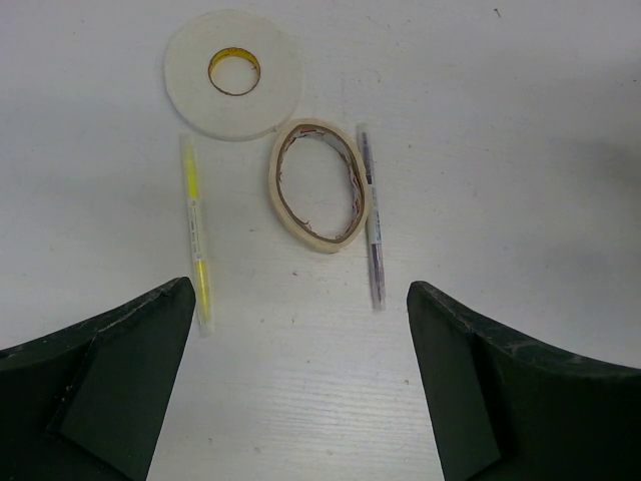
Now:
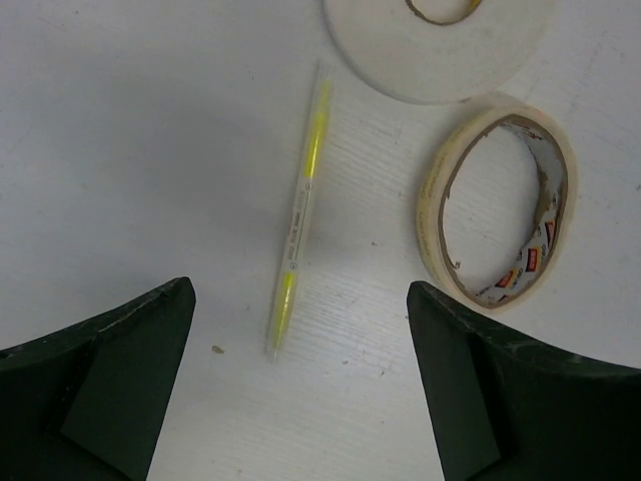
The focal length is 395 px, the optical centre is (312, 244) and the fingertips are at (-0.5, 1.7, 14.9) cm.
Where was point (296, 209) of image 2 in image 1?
[190, 219]
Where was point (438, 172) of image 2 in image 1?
[269, 170]
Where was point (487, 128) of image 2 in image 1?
[288, 138]
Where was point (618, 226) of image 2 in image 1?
[410, 173]
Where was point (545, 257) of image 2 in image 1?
[361, 199]
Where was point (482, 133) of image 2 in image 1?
[286, 141]
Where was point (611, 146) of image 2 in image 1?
[379, 128]
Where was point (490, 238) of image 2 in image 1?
[328, 204]
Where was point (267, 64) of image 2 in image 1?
[150, 144]
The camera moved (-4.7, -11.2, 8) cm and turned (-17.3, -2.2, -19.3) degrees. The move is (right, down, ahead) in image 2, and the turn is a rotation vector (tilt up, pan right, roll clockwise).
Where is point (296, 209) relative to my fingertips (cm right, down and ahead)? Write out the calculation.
In image 1: (190, 219)
Lens distortion: small
Corrected for the turn = (190, 219) rotated by (17.3, 2.2, 19.3) degrees = (234, 56)
Parallax in y = 56 - 209 = -153 px
Pixels from centre = 56 - 244 = -188 px
Depth = (focal length * move down - pixels from centre * move ahead) / parallax = (395 * (-11.2) - (-188) * 8) / (-153) = (-4424 - (-1504)) / (-153) = -2920 / (-153) = 19.1 cm
Right of the camera = (x - centre x) * depth / focal length = (296 - 312) * 19.1 / 395 = -0.8 cm
Down from the camera = (y - centre y) * depth / focal length = (209 - 244) * 19.1 / 395 = -1.7 cm
From the fingertips = (right, down, depth) - fingertips = (-0.8, -1.7, 19.1) - (-0.5, 1.7, 14.9) = (-0.3, -3.4, 4.2) cm
Would the fingertips close on that exact spot? no
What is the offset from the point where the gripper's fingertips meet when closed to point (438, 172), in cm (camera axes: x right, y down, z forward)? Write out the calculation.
In image 1: (269, 170)
Lens distortion: small
Corrected for the turn = (269, 170) rotated by (17.3, 2.2, 19.3) degrees = (331, 28)
Parallax in y = 28 - 172 = -144 px
Pixels from centre = 28 - 244 = -216 px
Depth = (focal length * move down - pixels from centre * move ahead) / parallax = (395 * (-11.2) - (-216) * 8) / (-144) = (-4424 - (-1728)) / (-144) = -2696 / (-144) = 18.7 cm
Right of the camera = (x - centre x) * depth / focal length = (438 - 312) * 18.7 / 395 = 6.0 cm
Down from the camera = (y - centre y) * depth / focal length = (172 - 244) * 18.7 / 395 = -3.4 cm
From the fingertips = (right, down, depth) - fingertips = (6.0, -3.4, 18.7) - (-0.5, 1.7, 14.9) = (6.5, -5.1, 3.8) cm
Would the fingertips close on that exact spot? no
